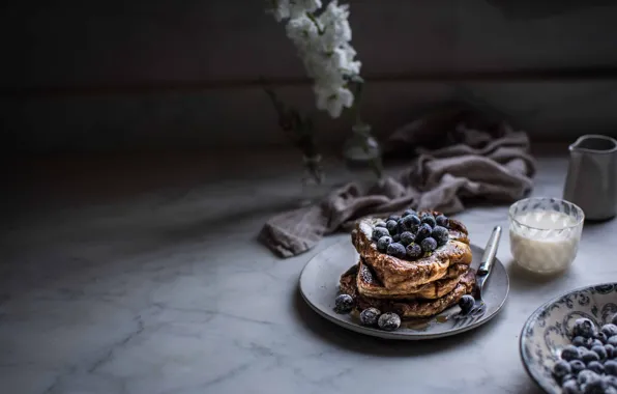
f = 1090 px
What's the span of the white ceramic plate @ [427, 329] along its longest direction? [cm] Approx. 20.3 centimetres
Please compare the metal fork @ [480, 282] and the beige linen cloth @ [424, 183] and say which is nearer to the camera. The metal fork
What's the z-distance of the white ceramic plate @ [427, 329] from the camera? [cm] Approx. 103.3 centimetres
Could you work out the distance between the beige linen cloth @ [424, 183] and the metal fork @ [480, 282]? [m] Approx. 0.268 metres
